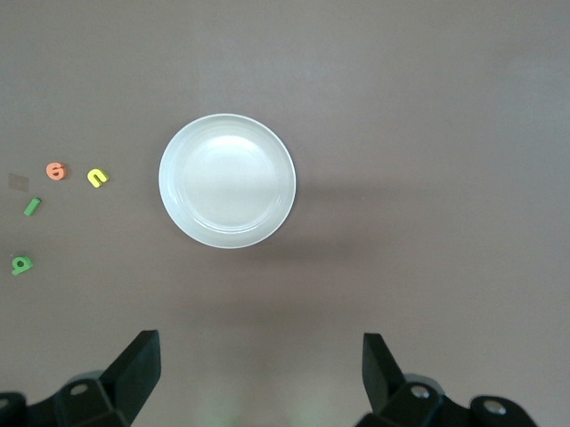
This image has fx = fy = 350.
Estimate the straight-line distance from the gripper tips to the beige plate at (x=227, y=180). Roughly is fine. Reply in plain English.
Straight-line range from the fingertips to the beige plate at (x=227, y=180): 0.38 m.

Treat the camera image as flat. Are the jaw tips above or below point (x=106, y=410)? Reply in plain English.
In the camera image, the jaw tips are above point (x=106, y=410).

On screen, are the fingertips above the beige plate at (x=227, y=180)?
No.

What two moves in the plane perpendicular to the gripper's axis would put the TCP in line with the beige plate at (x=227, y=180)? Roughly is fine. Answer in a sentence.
The sideways and vertical offset from the gripper's axis to the beige plate at (x=227, y=180) is 0.08 m left and 0.07 m up.

